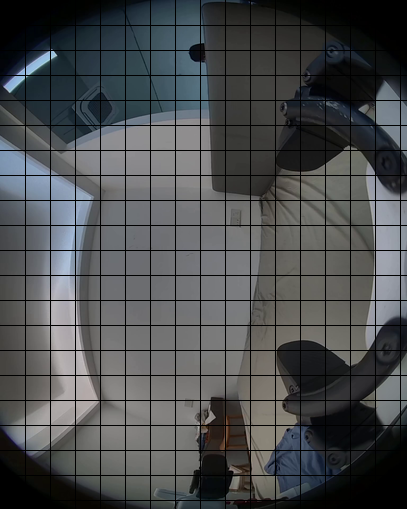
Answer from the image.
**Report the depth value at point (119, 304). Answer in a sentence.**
Its depth is about 1.41 meters.

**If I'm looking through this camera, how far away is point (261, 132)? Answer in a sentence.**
Point (261, 132) sits about 0.58 meters away.

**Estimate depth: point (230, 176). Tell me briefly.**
Close to 1.09 meters.

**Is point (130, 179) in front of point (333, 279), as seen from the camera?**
no

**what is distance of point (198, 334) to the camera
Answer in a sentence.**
It's 1.32 meters away.

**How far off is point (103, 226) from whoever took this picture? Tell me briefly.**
Looks like 1.49 meters.

